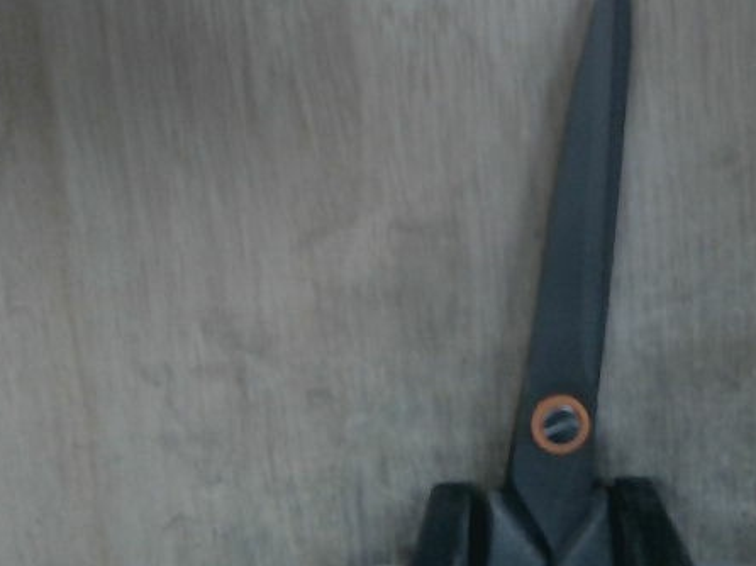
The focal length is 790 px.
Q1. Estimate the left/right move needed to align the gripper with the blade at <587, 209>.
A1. Right: 0.3 inches.

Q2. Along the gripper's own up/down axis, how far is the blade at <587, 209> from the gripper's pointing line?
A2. Up: 2.6 inches.

